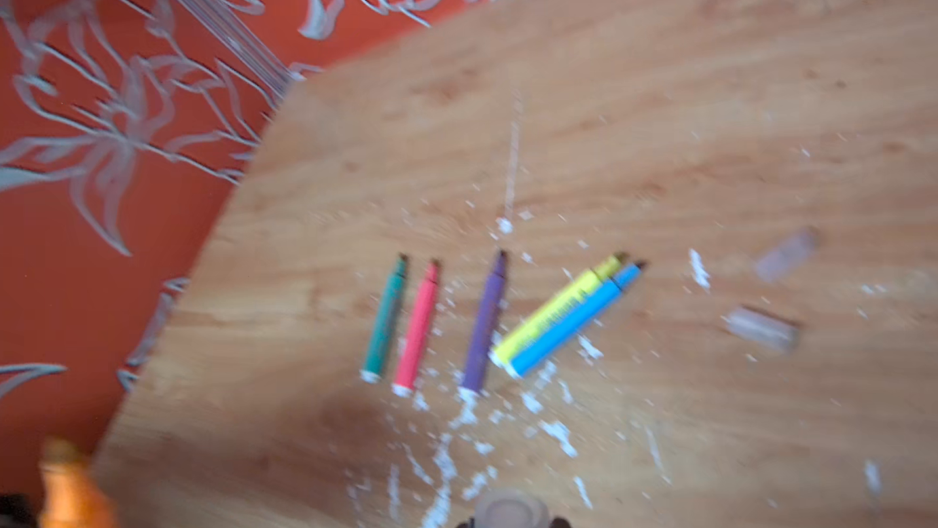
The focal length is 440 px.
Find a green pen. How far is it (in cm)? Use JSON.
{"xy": [385, 321], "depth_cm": 41.3}
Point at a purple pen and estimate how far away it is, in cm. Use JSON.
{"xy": [489, 305], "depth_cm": 35.9}
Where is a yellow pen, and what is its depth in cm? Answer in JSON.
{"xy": [590, 280], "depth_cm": 32.3}
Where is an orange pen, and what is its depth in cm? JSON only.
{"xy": [75, 521], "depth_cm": 14.1}
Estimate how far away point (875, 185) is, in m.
0.27
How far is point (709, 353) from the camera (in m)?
0.28
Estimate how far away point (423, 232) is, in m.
0.46
